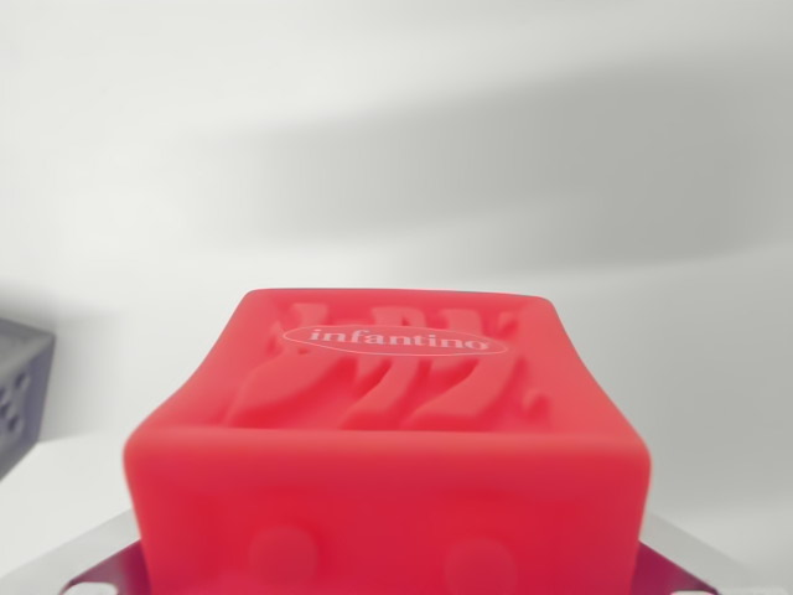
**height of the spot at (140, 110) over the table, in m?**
About 0.000 meters

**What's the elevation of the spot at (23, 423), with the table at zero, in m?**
About 0.016 meters

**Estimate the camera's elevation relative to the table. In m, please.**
About 0.247 meters

